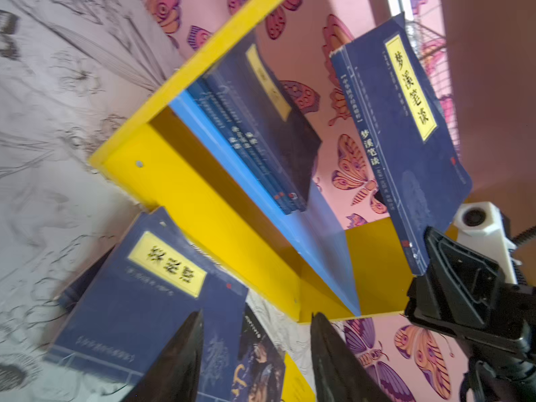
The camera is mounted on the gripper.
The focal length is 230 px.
1. To shift the view from the top navy book at (290, 141) toward the yellow label at (153, 254), should the camera pan right or left?
left
2. Using column numbers that increase to the right, is the column of the yellow label at (153, 254) the bigger number compared with the top navy book at (290, 141)?
no
